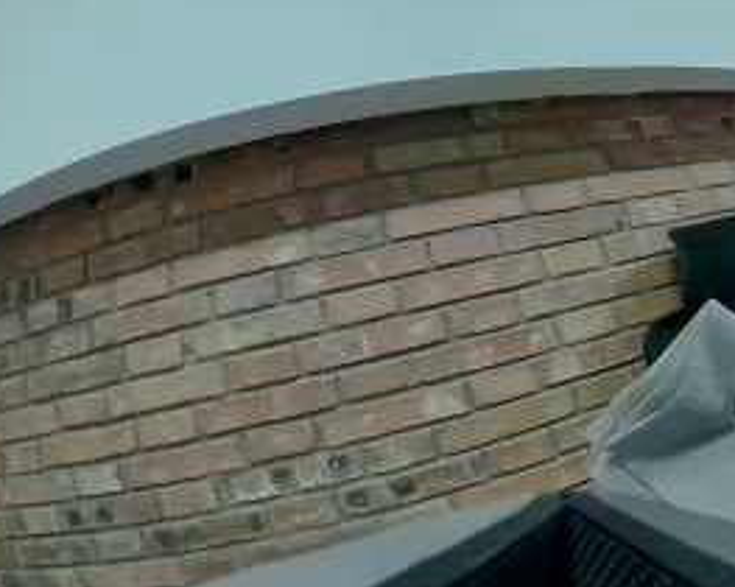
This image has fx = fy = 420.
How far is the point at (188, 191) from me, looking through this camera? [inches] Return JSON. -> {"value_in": 30}
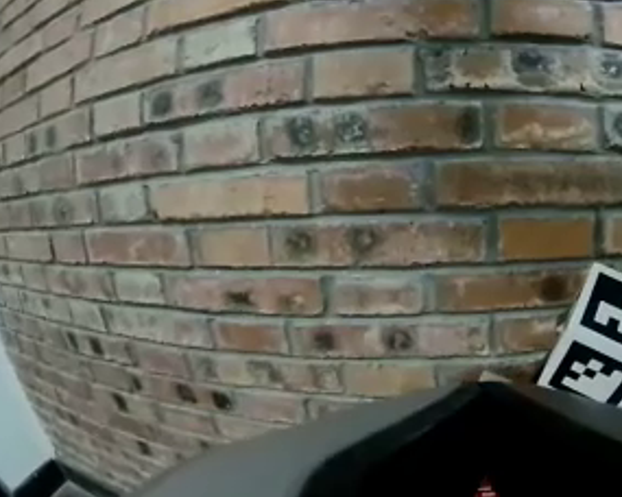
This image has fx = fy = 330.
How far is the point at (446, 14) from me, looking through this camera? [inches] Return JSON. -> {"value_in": 11}
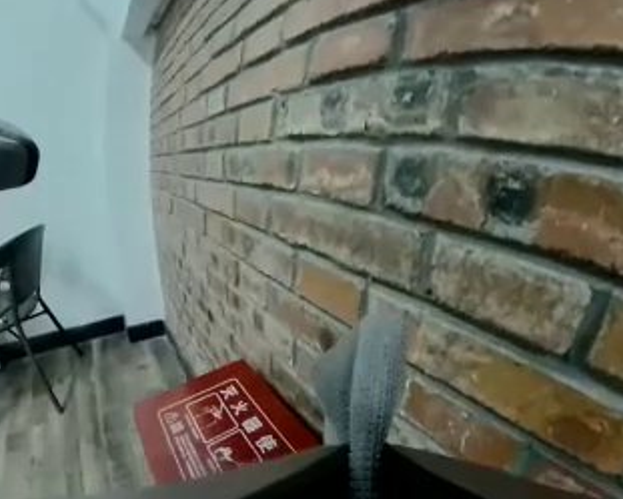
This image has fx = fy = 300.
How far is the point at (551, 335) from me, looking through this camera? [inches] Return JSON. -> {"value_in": 5}
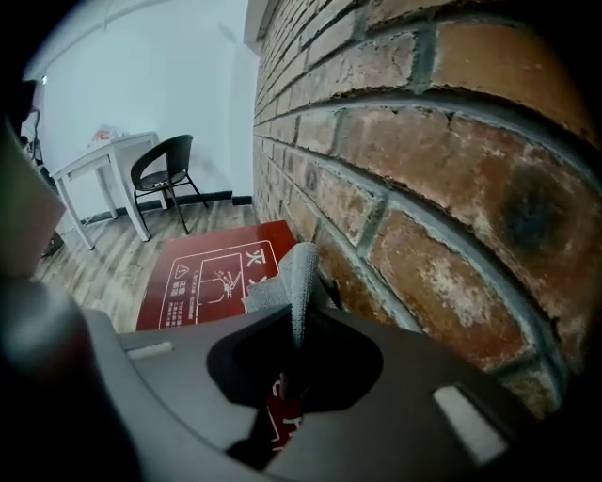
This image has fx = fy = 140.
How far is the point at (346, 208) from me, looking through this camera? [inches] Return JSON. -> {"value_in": 5}
